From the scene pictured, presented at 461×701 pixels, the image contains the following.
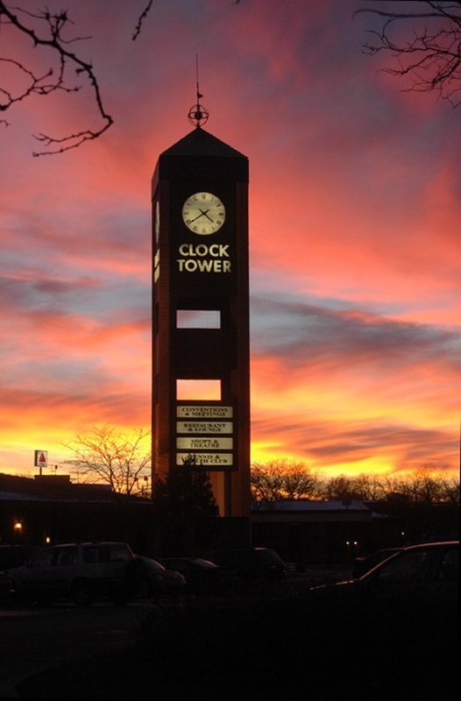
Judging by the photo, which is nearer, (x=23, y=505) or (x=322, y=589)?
(x=322, y=589)

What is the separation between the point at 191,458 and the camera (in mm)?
72750

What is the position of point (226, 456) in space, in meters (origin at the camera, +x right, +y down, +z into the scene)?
(-0.28, 7.49, 79.06)

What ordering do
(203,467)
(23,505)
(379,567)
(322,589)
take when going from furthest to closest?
(203,467)
(23,505)
(379,567)
(322,589)

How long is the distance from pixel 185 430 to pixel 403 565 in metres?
63.0

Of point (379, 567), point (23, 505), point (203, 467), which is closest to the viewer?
point (379, 567)

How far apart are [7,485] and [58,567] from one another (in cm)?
3614

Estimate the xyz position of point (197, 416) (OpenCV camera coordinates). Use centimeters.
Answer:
(-233, 468, 7956)

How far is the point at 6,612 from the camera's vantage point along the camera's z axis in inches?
1184

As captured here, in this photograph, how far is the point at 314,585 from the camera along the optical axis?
14555 millimetres

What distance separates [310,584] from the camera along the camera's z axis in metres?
14.7

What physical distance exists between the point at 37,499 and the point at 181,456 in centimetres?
1902

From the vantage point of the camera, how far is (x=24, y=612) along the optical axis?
30469mm

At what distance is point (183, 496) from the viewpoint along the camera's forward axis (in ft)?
226

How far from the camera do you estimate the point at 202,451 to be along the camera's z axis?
78.9 metres

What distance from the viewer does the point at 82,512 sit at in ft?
207

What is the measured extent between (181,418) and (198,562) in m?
41.3

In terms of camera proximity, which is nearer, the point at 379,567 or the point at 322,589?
the point at 322,589

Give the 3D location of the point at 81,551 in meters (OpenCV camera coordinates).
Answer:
(-4.36, 5.91, 33.03)

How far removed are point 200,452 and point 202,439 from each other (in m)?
0.95

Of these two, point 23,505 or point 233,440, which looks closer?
point 23,505

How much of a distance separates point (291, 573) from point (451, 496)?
42542 millimetres

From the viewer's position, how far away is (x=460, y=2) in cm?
749
